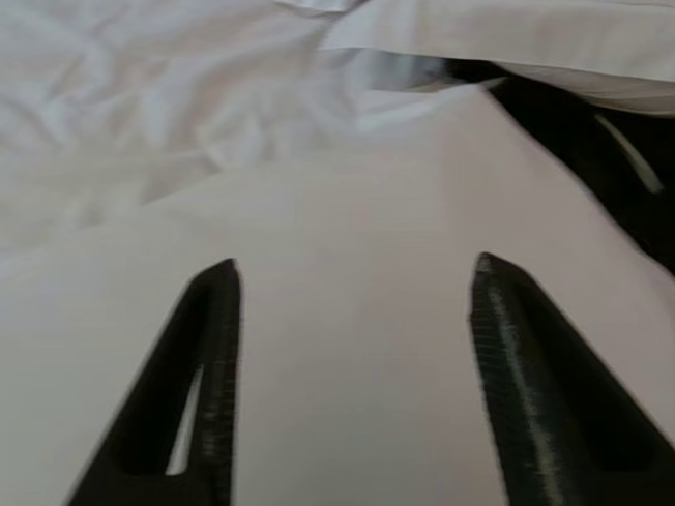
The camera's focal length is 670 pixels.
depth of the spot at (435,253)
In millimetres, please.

210mm.

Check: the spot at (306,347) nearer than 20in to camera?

Yes.

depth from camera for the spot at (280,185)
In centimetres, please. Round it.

23cm.

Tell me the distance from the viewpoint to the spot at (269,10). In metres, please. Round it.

0.61m.

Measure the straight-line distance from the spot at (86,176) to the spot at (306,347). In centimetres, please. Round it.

29cm.

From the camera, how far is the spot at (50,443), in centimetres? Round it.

16cm.

